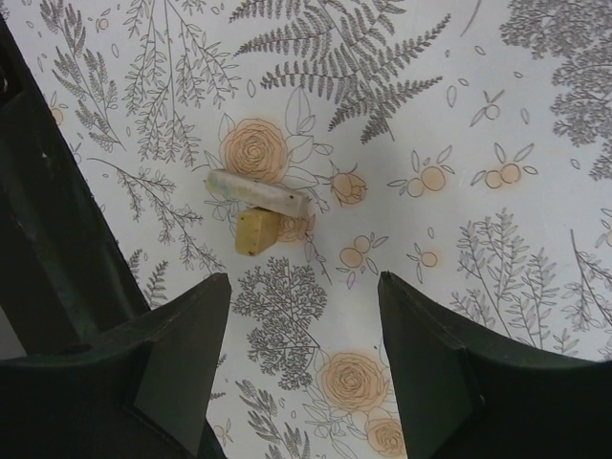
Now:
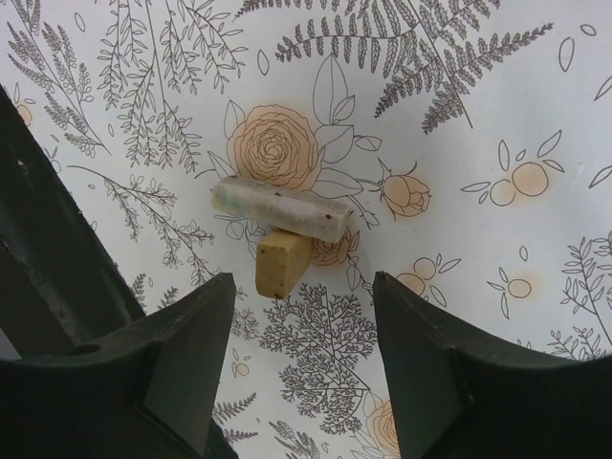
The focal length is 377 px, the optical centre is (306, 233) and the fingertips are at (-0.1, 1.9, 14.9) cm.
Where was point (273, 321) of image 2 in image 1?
[244, 289]
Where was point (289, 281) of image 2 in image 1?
[260, 244]
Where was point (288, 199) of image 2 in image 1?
[263, 185]
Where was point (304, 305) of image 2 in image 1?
[270, 275]
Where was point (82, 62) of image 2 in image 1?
[112, 79]
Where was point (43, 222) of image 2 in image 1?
[57, 205]
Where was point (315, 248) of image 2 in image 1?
[281, 227]
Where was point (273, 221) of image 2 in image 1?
[251, 199]
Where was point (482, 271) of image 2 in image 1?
[403, 246]
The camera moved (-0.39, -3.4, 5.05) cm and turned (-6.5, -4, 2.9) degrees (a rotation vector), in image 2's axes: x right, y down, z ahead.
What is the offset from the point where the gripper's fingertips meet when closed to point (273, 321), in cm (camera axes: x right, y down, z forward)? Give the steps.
Same point in image 1: (244, 289)
Lens distortion: small
With the camera's turn undone = (244, 289) rotated by (6.5, 4, -2.9) degrees = (273, 248)
Parallax in y = 248 - 321 = -73 px
Pixels from centre = 248 - 233 = 15 px
Depth = (focal length * move down - pixels from centre * move ahead) / parallax = (377 * (-3.4) - 15 * 5.05) / (-73) = (-1281.8 - 75.75) / (-73) = -1357.55 / (-73) = 18.6 cm
Right of the camera = (x - centre x) * depth / focal length = (273 - 306) * 18.6 / 377 = -1.6 cm
Down from the camera = (y - centre y) * depth / focal length = (321 - 233) * 18.6 / 377 = 4.3 cm
From the fingertips = (right, down, depth) - fingertips = (-1.6, 4.3, 18.6) - (-0.1, 1.9, 14.9) = (-1.5, 2.4, 3.7) cm
Would closing now pinch that exact spot? no
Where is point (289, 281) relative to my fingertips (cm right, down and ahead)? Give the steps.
Same point in image 1: (260, 244)
Lens distortion: small
With the camera's turn undone = (260, 244) rotated by (6.5, 4, -2.9) degrees = (286, 203)
Parallax in y = 203 - 281 = -78 px
Pixels from centre = 203 - 233 = -30 px
Depth = (focal length * move down - pixels from centre * move ahead) / parallax = (377 * (-3.4) - (-30) * 5.05) / (-78) = (-1281.8 - (-151.5)) / (-78) = -1130.3 / (-78) = 14.5 cm
Right of the camera = (x - centre x) * depth / focal length = (289 - 306) * 14.5 / 377 = -0.7 cm
Down from the camera = (y - centre y) * depth / focal length = (281 - 233) * 14.5 / 377 = 1.8 cm
From the fingertips = (right, down, depth) - fingertips = (-0.7, 1.8, 14.5) - (-0.1, 1.9, 14.9) = (-0.6, -0.1, -0.4) cm
Would closing now pinch that exact spot? yes
